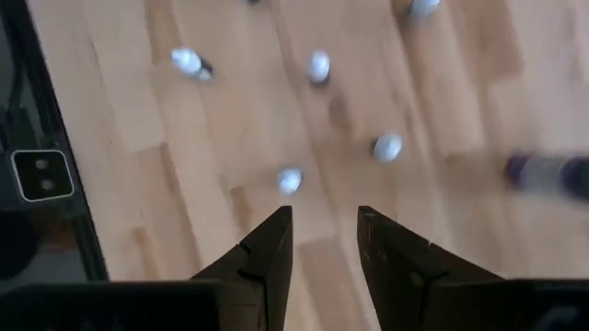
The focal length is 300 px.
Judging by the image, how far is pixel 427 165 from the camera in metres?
0.249

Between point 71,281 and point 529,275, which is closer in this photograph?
point 529,275

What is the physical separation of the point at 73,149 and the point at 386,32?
30.3cm

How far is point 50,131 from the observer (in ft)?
0.901

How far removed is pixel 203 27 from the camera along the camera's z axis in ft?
0.860

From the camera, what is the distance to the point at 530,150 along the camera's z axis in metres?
0.241

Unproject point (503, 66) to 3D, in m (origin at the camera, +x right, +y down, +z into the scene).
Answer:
(0.166, -0.081, 0.240)

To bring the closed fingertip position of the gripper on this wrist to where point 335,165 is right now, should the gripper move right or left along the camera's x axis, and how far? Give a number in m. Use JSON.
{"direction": "right", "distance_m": 0.020}

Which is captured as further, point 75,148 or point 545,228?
point 75,148

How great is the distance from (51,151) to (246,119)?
173 millimetres

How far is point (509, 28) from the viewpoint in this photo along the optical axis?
23.8 centimetres

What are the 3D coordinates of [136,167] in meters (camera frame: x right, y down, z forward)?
(-0.150, 0.001, 0.273)

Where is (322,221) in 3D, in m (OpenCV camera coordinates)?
(0.020, 0.048, 0.260)

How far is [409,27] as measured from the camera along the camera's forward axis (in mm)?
246

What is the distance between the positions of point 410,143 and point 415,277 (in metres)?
0.204

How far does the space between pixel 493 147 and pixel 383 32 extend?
0.132 m

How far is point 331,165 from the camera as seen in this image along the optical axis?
10.13 inches

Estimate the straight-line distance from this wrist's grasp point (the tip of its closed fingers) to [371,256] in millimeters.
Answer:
25

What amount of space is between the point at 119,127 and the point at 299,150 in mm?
168

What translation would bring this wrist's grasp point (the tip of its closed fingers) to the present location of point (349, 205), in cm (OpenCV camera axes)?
(3.2, 1.5, 14.8)

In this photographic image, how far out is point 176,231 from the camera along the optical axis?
27.2 centimetres

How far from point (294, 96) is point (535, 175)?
0.189 meters

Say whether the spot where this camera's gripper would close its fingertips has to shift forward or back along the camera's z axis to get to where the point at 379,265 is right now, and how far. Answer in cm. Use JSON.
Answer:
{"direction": "back", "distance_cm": 2.7}

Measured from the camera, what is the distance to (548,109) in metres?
0.238

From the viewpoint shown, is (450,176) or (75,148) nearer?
(450,176)
